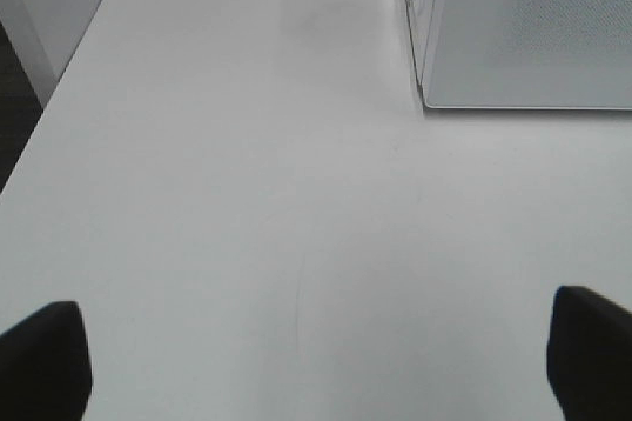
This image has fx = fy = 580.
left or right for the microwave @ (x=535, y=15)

right

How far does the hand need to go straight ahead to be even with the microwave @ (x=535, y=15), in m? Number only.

0.365

